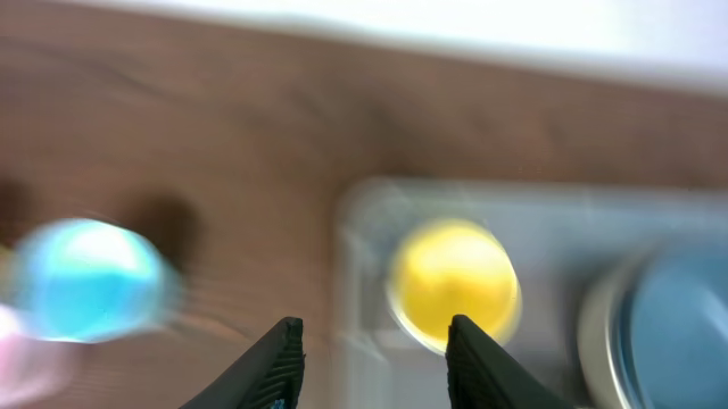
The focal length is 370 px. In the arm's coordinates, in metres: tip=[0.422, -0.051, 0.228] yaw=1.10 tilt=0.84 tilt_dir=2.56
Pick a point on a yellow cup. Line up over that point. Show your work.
Yellow cup: pixel (453, 277)
Going straight down, the gripper lands at: (332, 346)
Error right in the image ≈ 0.067 m
Error up in the image ≈ 0.038 m
Image right, in the arm's axes = (cos(yaw), sin(yaw)) = (cos(1.10), sin(1.10)) = (0.454, 0.891)
Image up, in the arm's axes = (-sin(yaw), cos(yaw)) = (-0.891, 0.454)
Move = error right × image right + error up × image up = 0.067 × (0.454, 0.891) + 0.038 × (-0.891, 0.454) = (-0.003, 0.077) m
Target = tip + move = (0.422, -0.051) + (-0.003, 0.077) = (0.419, 0.026) m
Length of the move = √((-0.003)² + 0.077²) = 0.077 m
Lined up before moving (within 0.02 m)? 0.077 ≥ 0.02, so no
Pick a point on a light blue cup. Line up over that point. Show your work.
Light blue cup: pixel (97, 284)
Going straight down, the gripper lands at: (332, 346)
Error right in the image ≈ -0.162 m
Error up in the image ≈ 0.036 m
Image right, in the arm's axes = (cos(yaw), sin(yaw)) = (cos(1.10), sin(1.10)) = (0.454, 0.891)
Image up, in the arm's axes = (-sin(yaw), cos(yaw)) = (-0.891, 0.454)
Move = error right × image right + error up × image up = -0.162 × (0.454, 0.891) + 0.036 × (-0.891, 0.454) = (-0.106, -0.128) m
Target = tip + move = (0.422, -0.051) + (-0.106, -0.128) = (0.316, -0.179) m
Length of the move = √((-0.106)² + (-0.128)²) = 0.166 m
Lined up before moving (within 0.02 m)? 0.166 ≥ 0.02, so no
